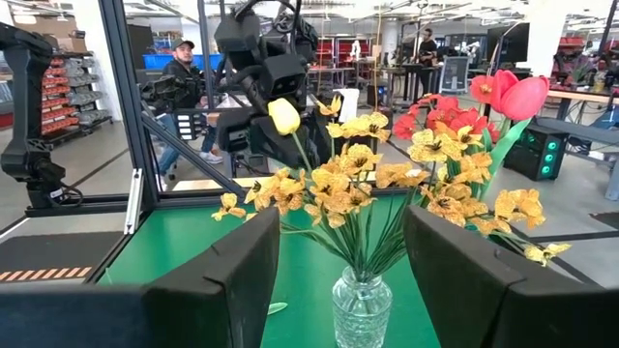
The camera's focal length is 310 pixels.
Question: sideways move needed to align with the yellow bud at (285, 115)?
Answer: About 4 cm left.

Question: How far is it, along the gripper's heading, from the fingertips to the yellow bud at (285, 115)?
Answer: 30 cm or so.

